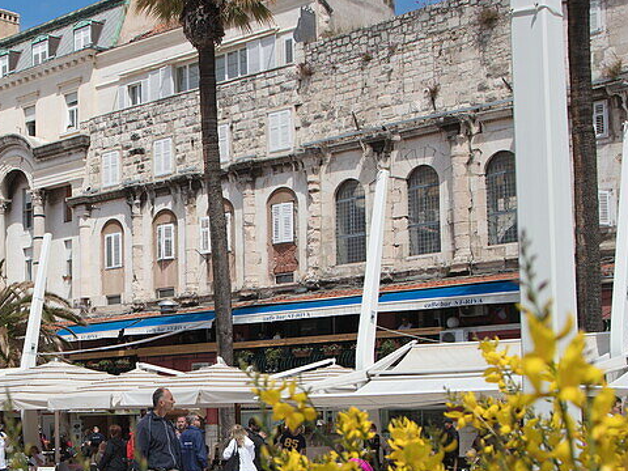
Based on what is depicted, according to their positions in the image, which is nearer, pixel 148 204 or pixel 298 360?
pixel 298 360

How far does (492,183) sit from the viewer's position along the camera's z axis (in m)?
27.5

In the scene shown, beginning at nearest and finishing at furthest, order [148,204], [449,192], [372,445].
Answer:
[372,445] < [449,192] < [148,204]

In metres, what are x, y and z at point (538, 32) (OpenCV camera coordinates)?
(1.16, -1.06, 6.16)

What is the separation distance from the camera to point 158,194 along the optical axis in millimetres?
33770

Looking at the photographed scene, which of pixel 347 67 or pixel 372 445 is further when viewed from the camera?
pixel 347 67

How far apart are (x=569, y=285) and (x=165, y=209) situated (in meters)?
28.3

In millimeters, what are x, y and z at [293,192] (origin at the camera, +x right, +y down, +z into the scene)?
(-571, -1152, 31035)

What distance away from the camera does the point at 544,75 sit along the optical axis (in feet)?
20.0

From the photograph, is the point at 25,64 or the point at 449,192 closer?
the point at 449,192

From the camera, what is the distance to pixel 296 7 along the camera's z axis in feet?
104

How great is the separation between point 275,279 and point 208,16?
27.2 feet

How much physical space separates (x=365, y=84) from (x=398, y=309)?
6.21 meters

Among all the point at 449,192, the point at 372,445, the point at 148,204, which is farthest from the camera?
the point at 148,204

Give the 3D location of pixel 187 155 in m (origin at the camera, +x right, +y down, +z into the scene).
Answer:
(-3.69, -2.36, 33.04)

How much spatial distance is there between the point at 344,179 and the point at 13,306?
9.51 m

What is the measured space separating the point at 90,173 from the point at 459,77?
13284 millimetres

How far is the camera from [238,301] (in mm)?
31405

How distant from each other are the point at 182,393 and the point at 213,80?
30.6 feet

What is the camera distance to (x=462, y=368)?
15.6 metres

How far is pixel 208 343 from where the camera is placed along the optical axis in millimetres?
30830

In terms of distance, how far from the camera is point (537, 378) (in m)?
2.04

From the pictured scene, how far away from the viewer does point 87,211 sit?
3589 centimetres
